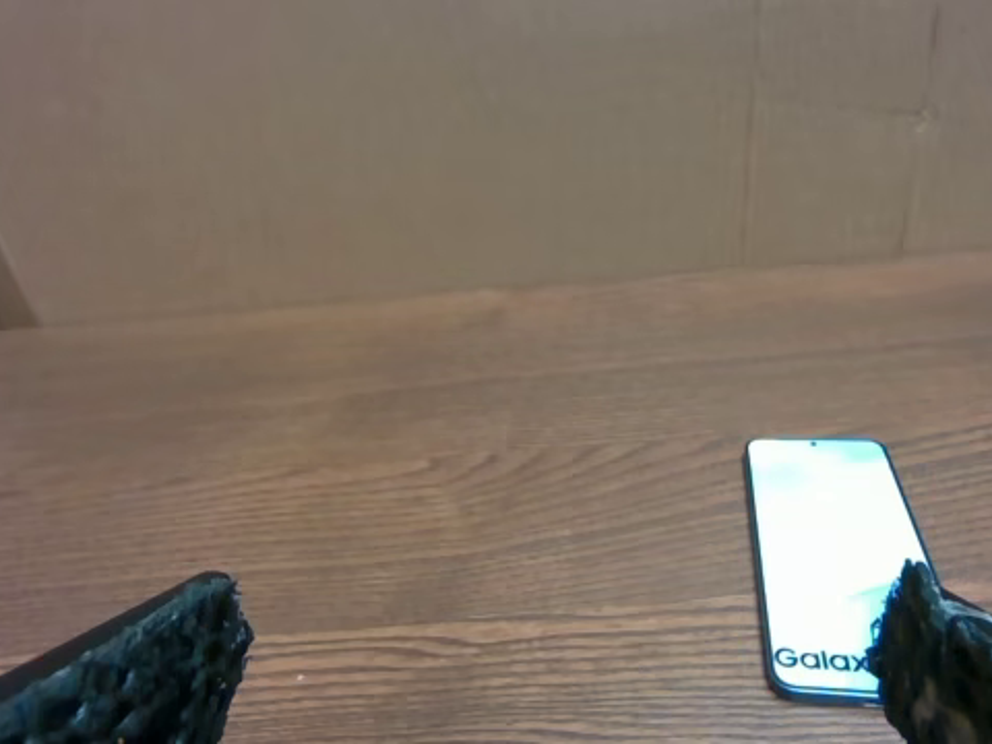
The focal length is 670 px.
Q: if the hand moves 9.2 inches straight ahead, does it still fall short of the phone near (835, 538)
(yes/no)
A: No
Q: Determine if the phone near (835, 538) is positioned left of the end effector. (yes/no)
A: No
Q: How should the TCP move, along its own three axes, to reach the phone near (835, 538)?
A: Right: 4.8 inches; down: 5.2 inches; forward: 6.8 inches
